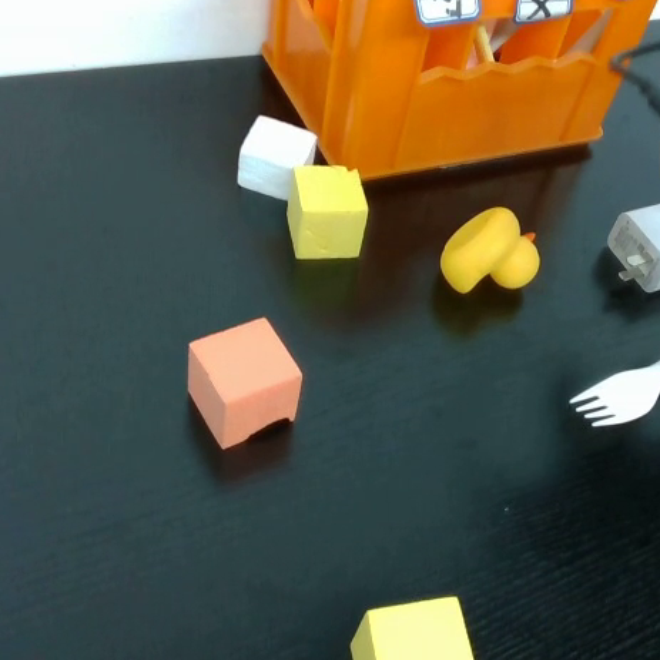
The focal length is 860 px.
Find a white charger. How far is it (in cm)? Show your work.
Pixel: (649, 244)
Edge pixels: (647, 207), (647, 292)
Apparent size = 292 − 207 = 85 px
True size ≈ 5.3 cm
Depth = focal length × true size ÷ apparent size = 860 × 5.3 ÷ 85 = 53.6 cm
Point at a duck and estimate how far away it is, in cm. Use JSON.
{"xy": [488, 250], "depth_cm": 46.2}
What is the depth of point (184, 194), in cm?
48.0
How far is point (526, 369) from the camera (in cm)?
45.4
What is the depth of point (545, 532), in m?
0.39
